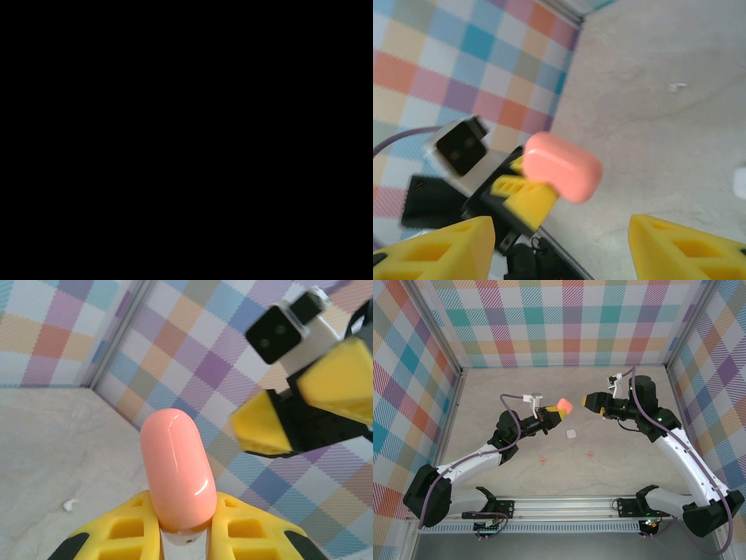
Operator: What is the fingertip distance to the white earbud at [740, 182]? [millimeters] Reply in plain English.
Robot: Approximately 340 millimeters.
